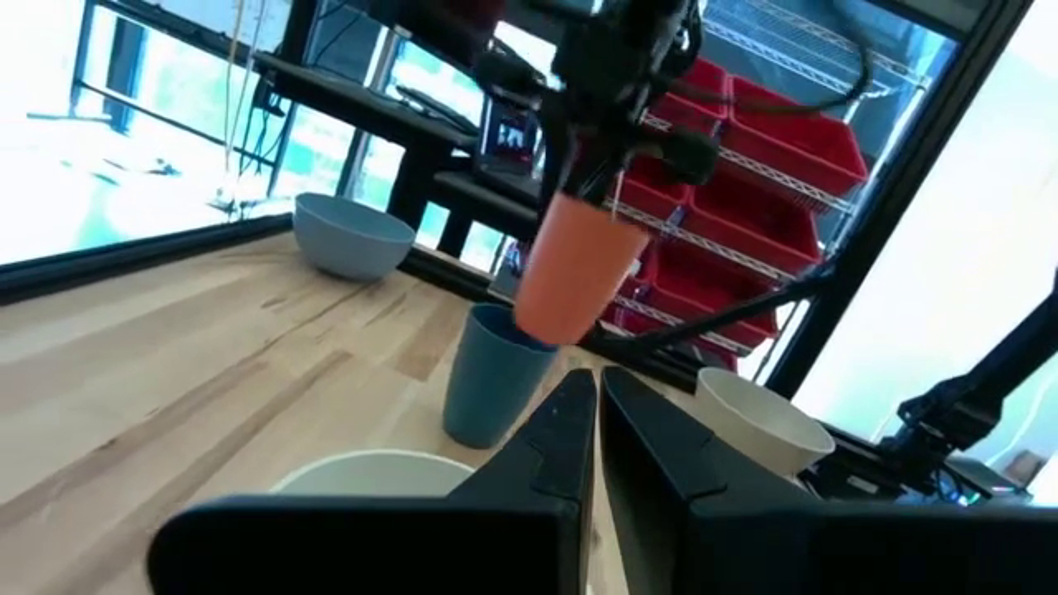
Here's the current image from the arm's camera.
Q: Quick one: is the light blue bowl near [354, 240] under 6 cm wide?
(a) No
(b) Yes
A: (a)
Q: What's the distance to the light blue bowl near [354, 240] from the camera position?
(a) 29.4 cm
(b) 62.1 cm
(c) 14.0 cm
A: (b)
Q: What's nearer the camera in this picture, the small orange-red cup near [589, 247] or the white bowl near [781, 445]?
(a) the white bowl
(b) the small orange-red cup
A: (b)
